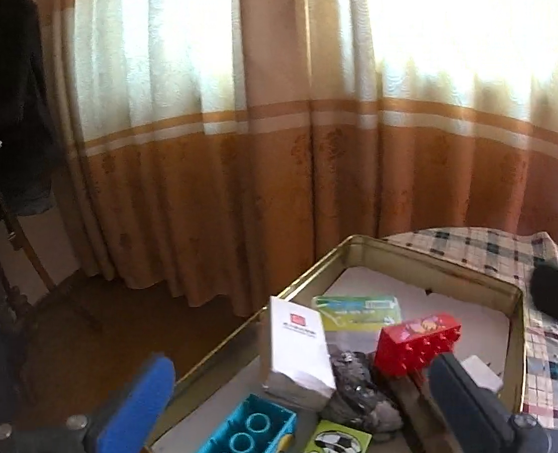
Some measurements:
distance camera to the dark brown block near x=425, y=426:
14 cm.
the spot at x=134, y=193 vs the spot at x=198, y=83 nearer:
The spot at x=198, y=83.
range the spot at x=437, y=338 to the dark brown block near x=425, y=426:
6 cm.
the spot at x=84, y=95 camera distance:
99 cm.
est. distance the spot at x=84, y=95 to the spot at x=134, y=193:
49 cm.
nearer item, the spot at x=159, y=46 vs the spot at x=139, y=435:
The spot at x=139, y=435.
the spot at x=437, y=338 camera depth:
17 cm.
